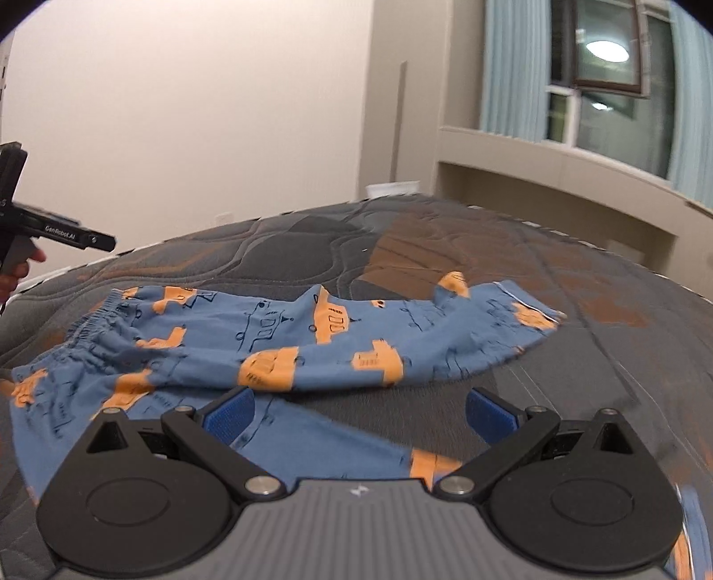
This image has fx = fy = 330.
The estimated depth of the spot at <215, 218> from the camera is 1441 millimeters.
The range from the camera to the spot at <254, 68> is 1211 millimeters.
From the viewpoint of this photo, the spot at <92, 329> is 270 millimeters away.
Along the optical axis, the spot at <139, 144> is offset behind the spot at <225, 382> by 769 millimeters.
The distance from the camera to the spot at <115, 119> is 875 millimeters.
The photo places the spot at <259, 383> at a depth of 244 millimeters.
